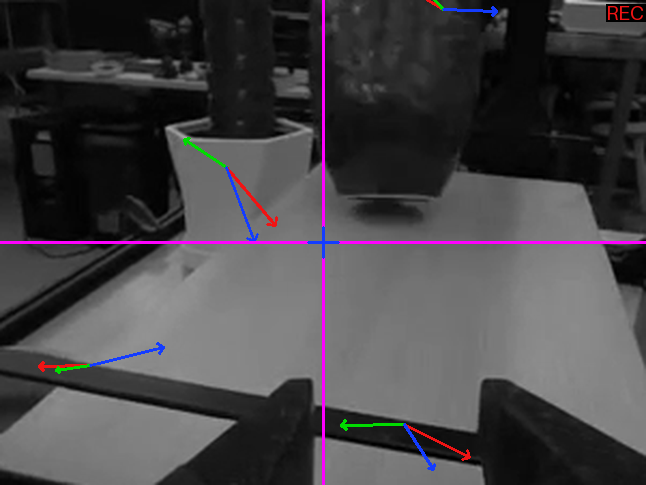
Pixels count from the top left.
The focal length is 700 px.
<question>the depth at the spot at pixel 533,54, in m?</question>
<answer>0.66</answer>
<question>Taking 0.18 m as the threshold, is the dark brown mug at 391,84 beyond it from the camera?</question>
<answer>Yes.</answer>
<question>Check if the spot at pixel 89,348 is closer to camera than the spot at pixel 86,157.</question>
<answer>Yes.</answer>
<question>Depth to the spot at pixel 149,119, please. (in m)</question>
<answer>3.19</answer>
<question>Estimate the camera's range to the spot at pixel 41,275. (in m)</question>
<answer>2.98</answer>
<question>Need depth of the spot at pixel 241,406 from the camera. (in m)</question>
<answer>0.17</answer>
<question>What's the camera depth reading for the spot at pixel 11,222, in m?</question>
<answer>3.58</answer>
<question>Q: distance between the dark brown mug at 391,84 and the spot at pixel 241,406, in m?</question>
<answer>0.23</answer>
